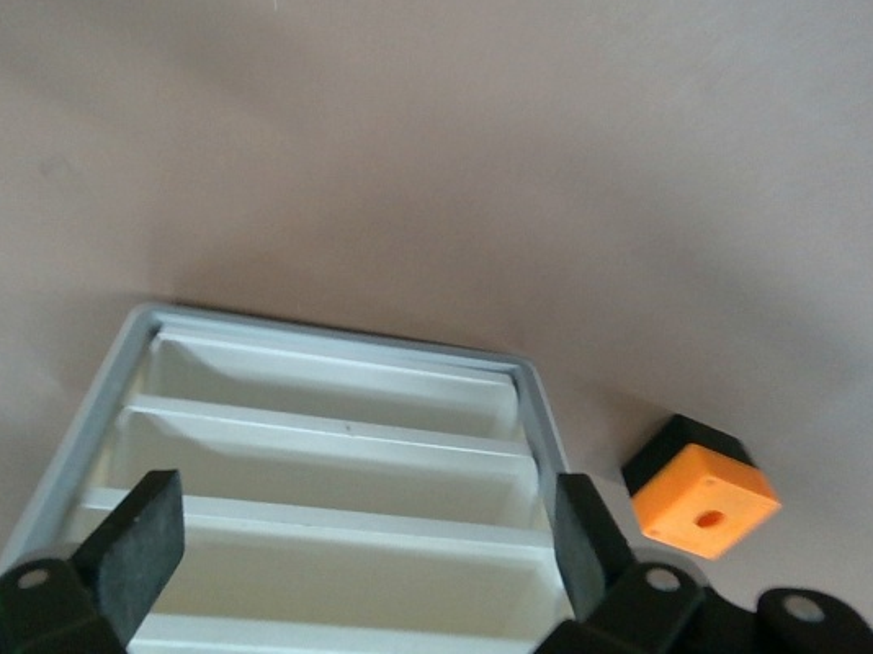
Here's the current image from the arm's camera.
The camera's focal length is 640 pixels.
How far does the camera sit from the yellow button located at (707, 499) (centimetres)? 46.3
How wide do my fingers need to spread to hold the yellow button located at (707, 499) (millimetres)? 85
